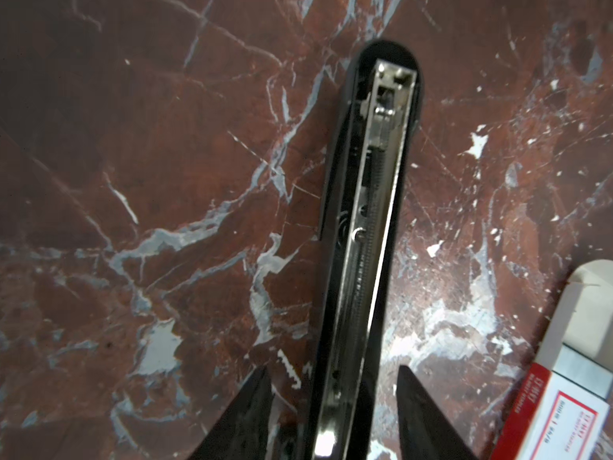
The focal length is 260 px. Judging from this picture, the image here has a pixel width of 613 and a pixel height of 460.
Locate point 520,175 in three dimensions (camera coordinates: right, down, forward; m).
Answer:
(0.104, -0.024, 0.118)

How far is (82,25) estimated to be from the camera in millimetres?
102

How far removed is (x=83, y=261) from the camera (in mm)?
104

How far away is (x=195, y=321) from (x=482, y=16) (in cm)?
17.6

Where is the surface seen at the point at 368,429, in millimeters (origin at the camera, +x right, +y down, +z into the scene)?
(22, 66, 91)

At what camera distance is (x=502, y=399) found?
0.121 metres

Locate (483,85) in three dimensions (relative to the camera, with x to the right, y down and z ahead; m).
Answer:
(0.082, -0.063, 0.115)

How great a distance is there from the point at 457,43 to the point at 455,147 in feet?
0.143

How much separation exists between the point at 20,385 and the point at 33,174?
0.070 meters

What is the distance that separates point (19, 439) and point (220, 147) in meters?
0.121

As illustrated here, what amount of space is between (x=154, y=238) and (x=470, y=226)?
0.134 meters

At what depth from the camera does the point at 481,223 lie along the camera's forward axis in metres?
0.117

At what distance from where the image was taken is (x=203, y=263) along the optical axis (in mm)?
108

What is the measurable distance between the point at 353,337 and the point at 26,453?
12.3 centimetres

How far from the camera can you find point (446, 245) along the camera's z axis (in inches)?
4.56

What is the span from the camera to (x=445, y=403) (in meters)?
0.118

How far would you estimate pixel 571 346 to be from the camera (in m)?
0.122

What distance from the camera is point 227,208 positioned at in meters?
0.108
